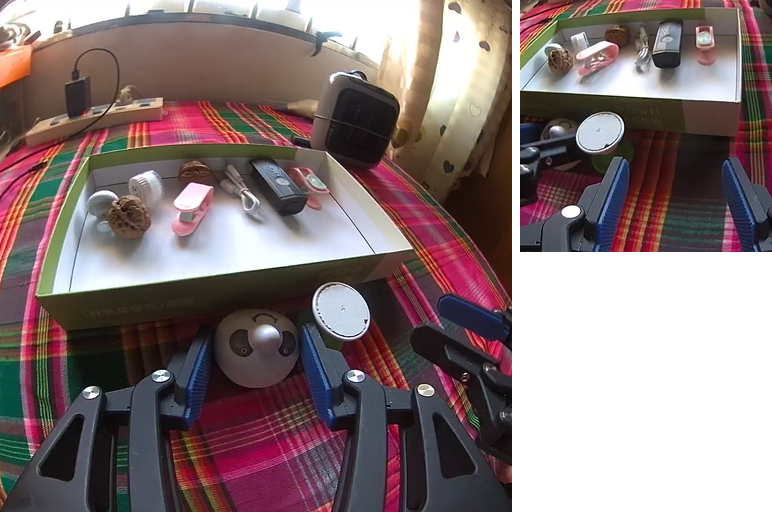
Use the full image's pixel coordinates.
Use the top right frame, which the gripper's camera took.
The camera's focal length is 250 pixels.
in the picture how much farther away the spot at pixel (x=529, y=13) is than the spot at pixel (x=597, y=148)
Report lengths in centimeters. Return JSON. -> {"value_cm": 35.7}
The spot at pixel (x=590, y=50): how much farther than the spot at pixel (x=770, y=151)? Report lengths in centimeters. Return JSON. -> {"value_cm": 9.1}
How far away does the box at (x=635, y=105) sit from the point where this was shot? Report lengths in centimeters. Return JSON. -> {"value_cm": 17.4}
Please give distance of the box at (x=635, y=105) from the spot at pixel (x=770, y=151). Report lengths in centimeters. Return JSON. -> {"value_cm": 10.1}
